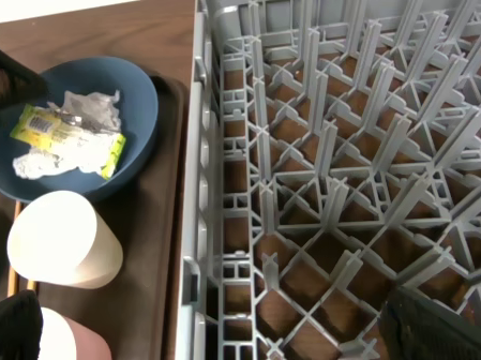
Q: To bring the matte white cup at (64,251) within the gripper's grasp, should the gripper travel toward the camera image's right side?
A: no
Q: Would a small pan to the right move the matte white cup closer to the edge of the picture?
A: yes
